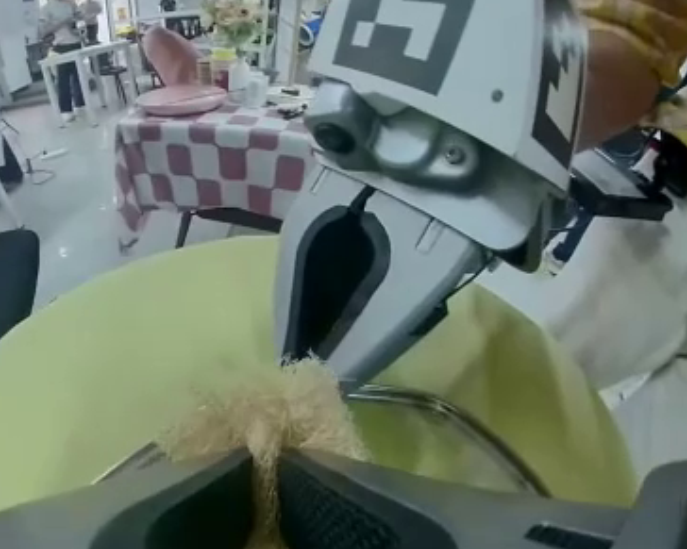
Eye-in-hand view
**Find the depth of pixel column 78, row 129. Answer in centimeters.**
192.7cm

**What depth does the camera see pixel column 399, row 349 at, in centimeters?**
12.4cm

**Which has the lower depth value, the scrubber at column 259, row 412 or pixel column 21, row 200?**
The scrubber at column 259, row 412

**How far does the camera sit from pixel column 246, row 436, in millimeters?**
100mm

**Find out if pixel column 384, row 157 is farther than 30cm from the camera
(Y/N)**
N

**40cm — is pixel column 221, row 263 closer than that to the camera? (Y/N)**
Y

